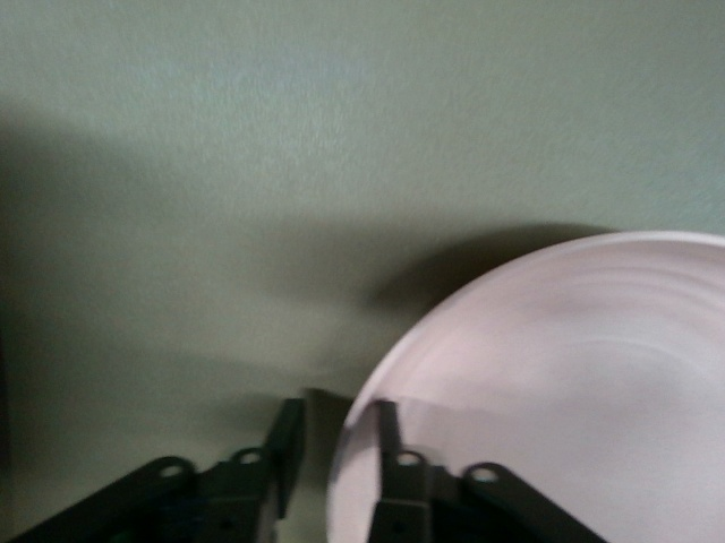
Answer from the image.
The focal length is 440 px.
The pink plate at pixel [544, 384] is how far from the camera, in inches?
Somewhere near 6.0 in.
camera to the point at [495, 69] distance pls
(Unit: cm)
Maybe 14.1 cm.
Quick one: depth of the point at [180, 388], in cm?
Roughly 16.6 cm.
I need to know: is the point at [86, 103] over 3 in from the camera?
yep
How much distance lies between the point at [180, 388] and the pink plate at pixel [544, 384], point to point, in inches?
That's roughly 5.3 in.
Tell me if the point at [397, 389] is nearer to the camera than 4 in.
nope
